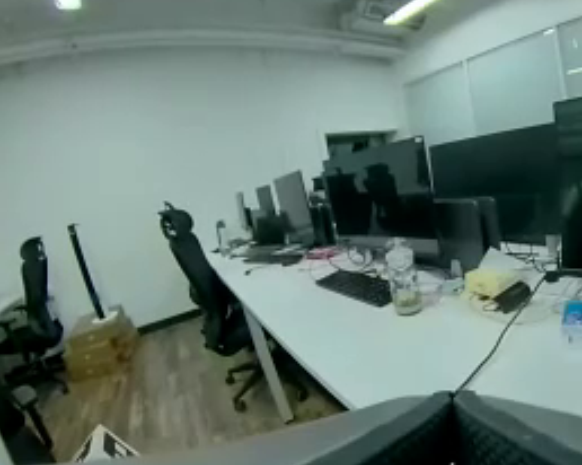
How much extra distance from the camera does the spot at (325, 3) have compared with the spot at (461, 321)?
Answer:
Approximately 10.6 ft
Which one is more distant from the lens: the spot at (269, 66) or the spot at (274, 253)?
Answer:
The spot at (269, 66)
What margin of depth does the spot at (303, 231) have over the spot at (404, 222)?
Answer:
Approximately 3.1 ft
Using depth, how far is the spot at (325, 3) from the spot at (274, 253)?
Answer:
Approximately 11.4 ft
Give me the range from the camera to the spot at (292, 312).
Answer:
Approximately 3.5 ft
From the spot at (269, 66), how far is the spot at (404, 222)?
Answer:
Approximately 11.5 ft
